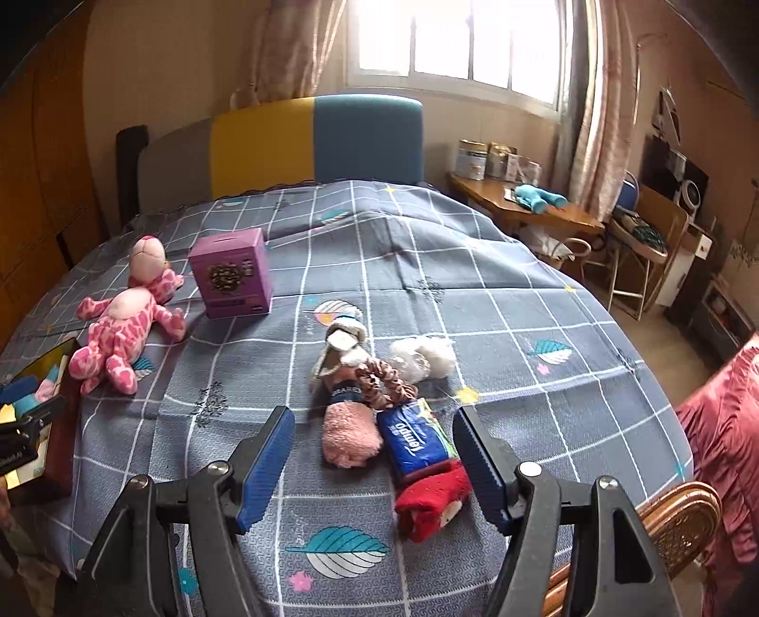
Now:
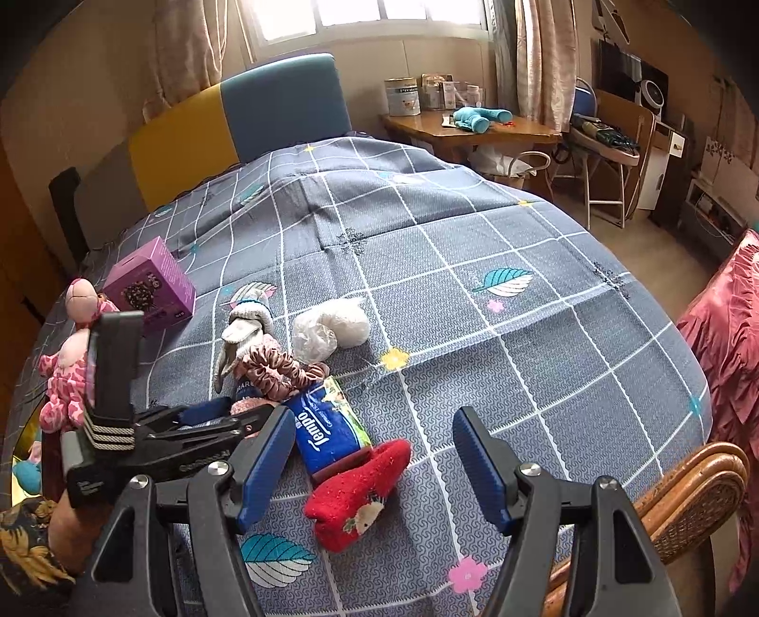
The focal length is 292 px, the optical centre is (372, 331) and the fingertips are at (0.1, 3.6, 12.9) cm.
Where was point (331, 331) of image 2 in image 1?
[428, 361]
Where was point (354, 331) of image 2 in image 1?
[444, 366]
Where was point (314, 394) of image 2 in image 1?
[410, 410]
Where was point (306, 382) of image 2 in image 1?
[403, 398]
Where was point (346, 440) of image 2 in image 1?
[438, 450]
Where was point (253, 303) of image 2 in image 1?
[354, 320]
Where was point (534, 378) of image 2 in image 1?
[567, 428]
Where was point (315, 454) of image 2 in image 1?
[411, 458]
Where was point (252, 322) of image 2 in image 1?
[352, 337]
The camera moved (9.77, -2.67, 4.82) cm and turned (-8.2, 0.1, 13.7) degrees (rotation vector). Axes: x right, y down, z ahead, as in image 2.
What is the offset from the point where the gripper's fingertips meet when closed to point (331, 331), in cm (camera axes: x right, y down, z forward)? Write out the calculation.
In image 1: (428, 361)
Lens distortion: small
Without the rotation = (428, 361) rotated by (8.2, -0.1, -13.7) degrees = (428, 305)
Shift in x = 428 - 331 = 97 px
Pixels from centre = 428 - 372 = 56 px
Depth = (focal length · move right - pixels from centre · move ahead) / shift = (292 · 9.77 - 56 · 4.82) / 97 = (2852.84 - 269.92) / 97 = 2582.92 / 97 = 26.6 cm
Right of the camera = (x - centre x) · depth / focal length = (331 - 372) · 26.6 / 292 = -3.7 cm
Down from the camera = (y - centre y) · depth / focal length = (331 - 331) · 26.6 / 292 = 0.0 cm
From the fingertips = (right, down, depth) - fingertips = (-3.7, 0.0, 26.6) - (0.1, 3.6, 12.9) = (-3.8, -3.6, 13.7) cm
Would closing now pinch that exact spot? no
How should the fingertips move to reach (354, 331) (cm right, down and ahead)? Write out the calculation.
In image 1: (444, 366)
Lens distortion: small
Without the rotation = (444, 366) rotated by (8.2, -0.1, -13.7) degrees = (445, 307)
Shift in x = 445 - 354 = 91 px
Pixels from centre = 445 - 372 = 73 px
Depth = (focal length · move right - pixels from centre · move ahead) / shift = (292 · 9.77 - 73 · 4.82) / 91 = (2852.84 - 351.86) / 91 = 2500.98 / 91 = 27.5 cm
Right of the camera = (x - centre x) · depth / focal length = (354 - 372) · 27.5 / 292 = -1.7 cm
Down from the camera = (y - centre y) · depth / focal length = (331 - 331) · 27.5 / 292 = 0.0 cm
From the fingertips = (right, down, depth) - fingertips = (-1.7, 0.0, 27.5) - (0.1, 3.6, 12.9) = (-1.8, -3.6, 14.6) cm
Would closing now pinch that exact spot? no
